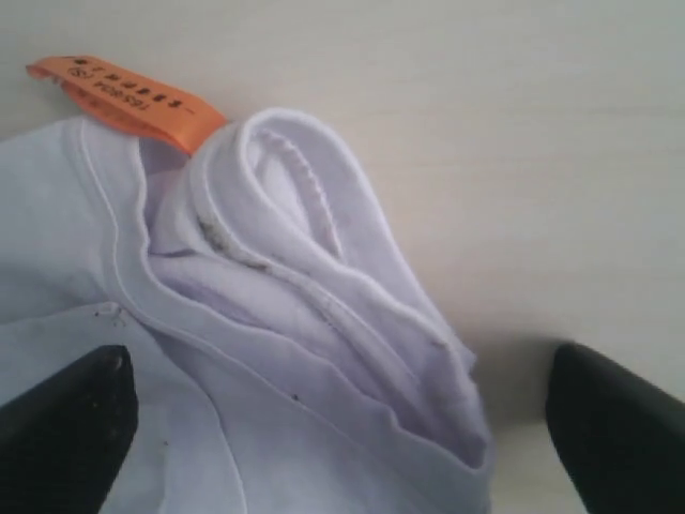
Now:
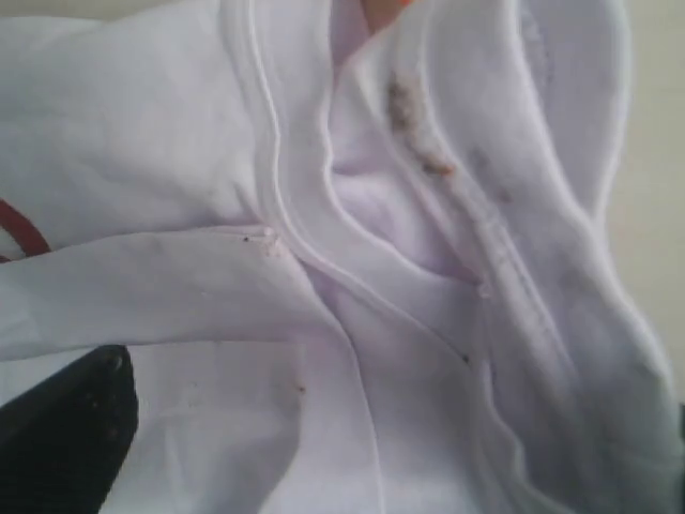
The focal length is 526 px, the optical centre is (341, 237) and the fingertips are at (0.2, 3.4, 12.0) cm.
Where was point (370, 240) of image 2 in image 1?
[187, 303]
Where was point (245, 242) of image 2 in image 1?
[96, 317]
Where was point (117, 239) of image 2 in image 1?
[7, 326]
